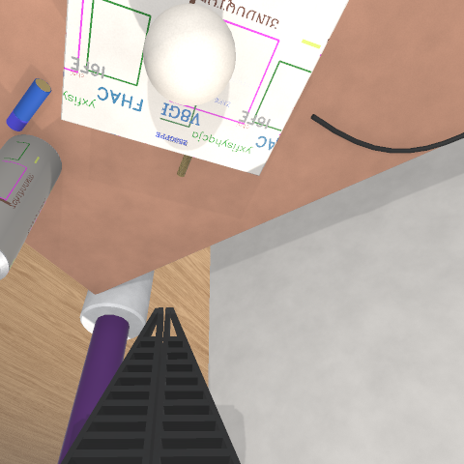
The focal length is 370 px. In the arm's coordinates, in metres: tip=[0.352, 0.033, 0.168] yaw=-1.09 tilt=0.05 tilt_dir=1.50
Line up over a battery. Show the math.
Battery: pixel (28, 104)
Spot straight below the gripper: (187, 118)
Offset right in the picture ≈ -0.133 m
Offset up in the picture ≈ -0.029 m (as if seen from straight overhead; perspective puts the point's pixel above the landing spot)
Picture right, in the arm's axes = (cos(yaw), sin(yaw)) = (cos(-1.09), sin(-1.09)) = (0.462, -0.887)
Picture up, in the arm's axes = (-sin(yaw), cos(yaw)) = (0.887, 0.462)
Move = offset right × picture right + offset up × picture up = -0.133 × (0.462, -0.887) + (-0.029) × (0.887, 0.462) = (-0.087, 0.105) m
Target = tip + move = (0.352, 0.033) + (-0.087, 0.105) = (0.265, 0.138) m
Length of the move = √((-0.087)² + 0.105²) = 0.136 m
Lined up to begin with (within 0.02 m)? 0.136 ≥ 0.02, so no
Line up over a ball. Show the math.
Ball: pixel (189, 54)
Spot straight below the gripper: (187, 118)
Offset right in the picture ≈ 0.004 m
Offset up in the picture ≈ 0.052 m
Picture right, in the arm's axes = (cos(yaw), sin(yaw)) = (cos(-1.09), sin(-1.09)) = (0.462, -0.887)
Picture up, in the arm's axes = (-sin(yaw), cos(yaw)) = (0.887, 0.462)
Move = offset right × picture right + offset up × picture up = 0.004 × (0.462, -0.887) + 0.052 × (0.887, 0.462) = (0.048, 0.020) m
Target = tip + move = (0.352, 0.033) + (0.048, 0.020) = (0.400, 0.053) m
Length of the move = √(0.048² + 0.020²) = 0.052 m
Lined up to begin with (within 0.02 m)? 0.052 ≥ 0.02, so no
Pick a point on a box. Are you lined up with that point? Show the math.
Box: pixel (213, 127)
Spot straight below the gripper: (187, 118)
Offset right in the picture ≈ 0.016 m
Offset up in the picture ≈ -0.005 m
Picture right, in the arm's axes = (cos(yaw), sin(yaw)) = (cos(-1.09), sin(-1.09)) = (0.462, -0.887)
Picture up, in the arm's axes = (-sin(yaw), cos(yaw)) = (0.887, 0.462)
Move = offset right × picture right + offset up × picture up = 0.016 × (0.462, -0.887) + (-0.005) × (0.887, 0.462) = (0.003, -0.017) m
Target = tip + move = (0.352, 0.033) + (0.003, -0.017) = (0.355, 0.016) m
Length of the move = √(0.003² + (-0.017)²) = 0.017 m
Lined up (within 0.02 m)? 0.017 < 0.02, so yes
